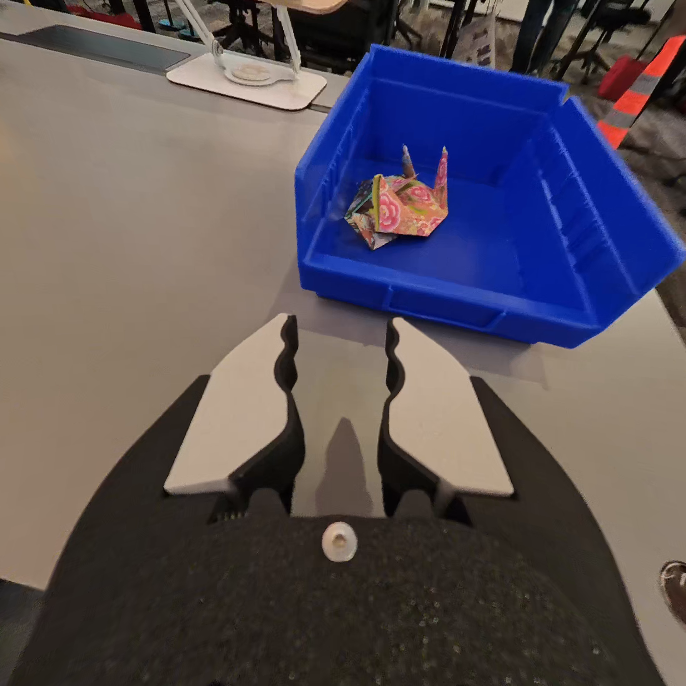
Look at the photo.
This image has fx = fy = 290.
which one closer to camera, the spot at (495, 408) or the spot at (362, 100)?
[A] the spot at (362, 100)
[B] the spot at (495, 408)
[B] the spot at (495, 408)
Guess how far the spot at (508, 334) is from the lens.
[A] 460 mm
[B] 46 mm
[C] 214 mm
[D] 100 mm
[C] 214 mm
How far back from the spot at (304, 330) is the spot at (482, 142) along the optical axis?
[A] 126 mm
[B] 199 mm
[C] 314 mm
[A] 126 mm
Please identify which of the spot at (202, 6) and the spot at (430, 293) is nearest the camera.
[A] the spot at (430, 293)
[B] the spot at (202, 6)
[A] the spot at (430, 293)
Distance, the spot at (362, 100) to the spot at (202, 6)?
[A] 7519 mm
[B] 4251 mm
[B] 4251 mm
